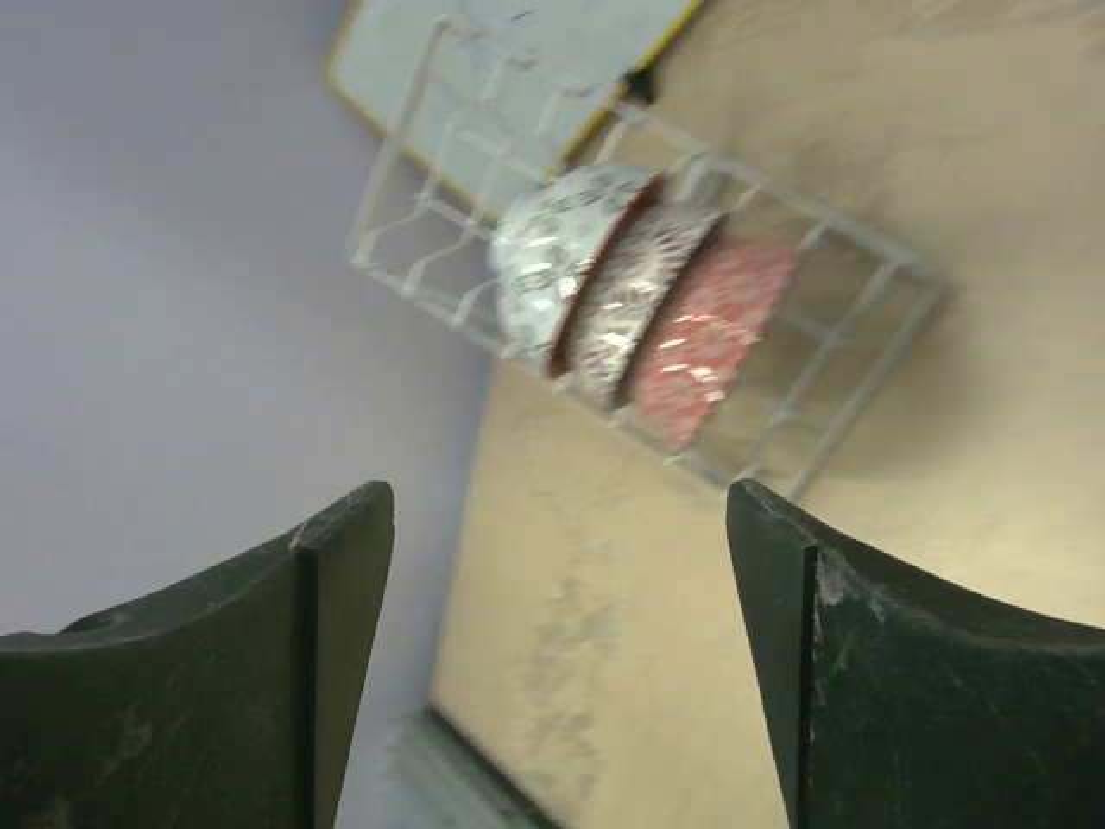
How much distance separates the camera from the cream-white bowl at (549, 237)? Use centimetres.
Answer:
The cream-white bowl at (549, 237) sits 29.9cm from the camera.
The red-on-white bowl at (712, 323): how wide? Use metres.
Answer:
The span of the red-on-white bowl at (712, 323) from edge to edge is 0.042m.
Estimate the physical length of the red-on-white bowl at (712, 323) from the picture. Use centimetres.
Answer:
Based on the photo, the length of the red-on-white bowl at (712, 323) is estimated at 9.7cm.
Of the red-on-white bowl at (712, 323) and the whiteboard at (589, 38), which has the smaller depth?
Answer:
Of the red-on-white bowl at (712, 323) and the whiteboard at (589, 38), the lower depth value goes to the red-on-white bowl.
